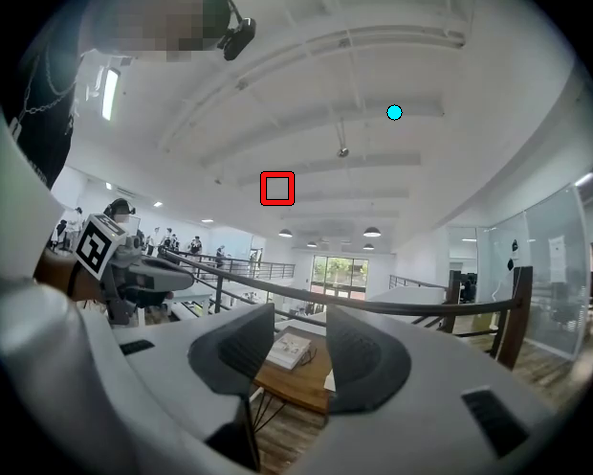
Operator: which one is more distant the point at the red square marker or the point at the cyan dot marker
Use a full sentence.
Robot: Depth comparison of the point at the red square marker and the point at the cyan dot marker: the farther is the point at the red square marker.
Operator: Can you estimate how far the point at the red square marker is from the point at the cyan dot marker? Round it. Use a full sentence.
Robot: The 3D distance between the point at the cyan dot marker and the point at the red square marker comes to 424 centimetres.
